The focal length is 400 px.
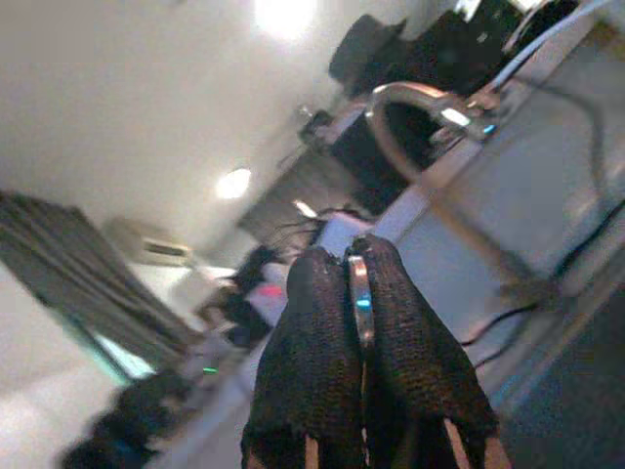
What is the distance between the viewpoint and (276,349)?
0.066 m

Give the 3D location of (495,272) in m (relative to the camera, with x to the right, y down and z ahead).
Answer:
(0.239, 0.042, 0.520)

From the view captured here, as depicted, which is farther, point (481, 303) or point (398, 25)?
point (398, 25)

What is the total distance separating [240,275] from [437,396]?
0.590 meters

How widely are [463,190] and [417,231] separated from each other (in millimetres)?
86

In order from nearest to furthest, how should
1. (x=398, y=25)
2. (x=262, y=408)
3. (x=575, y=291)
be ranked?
(x=262, y=408) → (x=575, y=291) → (x=398, y=25)

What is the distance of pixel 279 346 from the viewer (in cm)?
6.6

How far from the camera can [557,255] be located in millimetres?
522

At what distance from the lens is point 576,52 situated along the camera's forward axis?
55.0cm

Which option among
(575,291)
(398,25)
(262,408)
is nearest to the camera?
(262,408)

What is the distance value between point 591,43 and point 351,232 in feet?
1.449

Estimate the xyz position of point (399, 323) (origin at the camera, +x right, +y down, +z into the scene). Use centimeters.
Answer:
(1.4, 1.4, 6.7)

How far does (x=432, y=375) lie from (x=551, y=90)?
62.7 cm

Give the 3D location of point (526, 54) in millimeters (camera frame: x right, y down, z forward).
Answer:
(192, -170, 353)

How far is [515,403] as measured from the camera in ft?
1.380

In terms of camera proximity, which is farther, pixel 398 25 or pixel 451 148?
pixel 398 25

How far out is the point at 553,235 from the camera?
52.9 centimetres

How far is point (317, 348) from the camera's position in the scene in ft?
0.207

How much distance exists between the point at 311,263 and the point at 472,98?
0.992 feet

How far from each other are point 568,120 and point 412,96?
0.339 m

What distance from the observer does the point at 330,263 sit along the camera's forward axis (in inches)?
3.45

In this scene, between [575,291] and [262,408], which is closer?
[262,408]

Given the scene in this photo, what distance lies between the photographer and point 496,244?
1.602 ft
